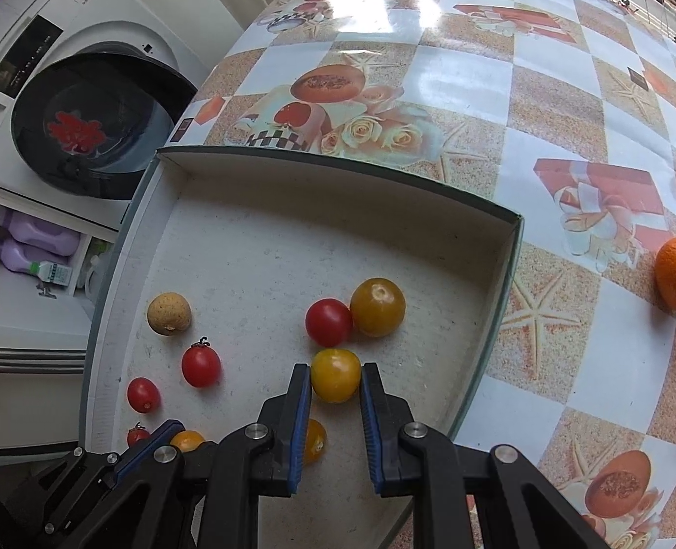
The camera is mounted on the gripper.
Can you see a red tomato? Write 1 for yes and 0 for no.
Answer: 1
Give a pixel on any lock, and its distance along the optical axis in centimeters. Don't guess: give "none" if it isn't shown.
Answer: none
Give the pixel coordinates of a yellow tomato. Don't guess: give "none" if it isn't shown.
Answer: <335, 374>
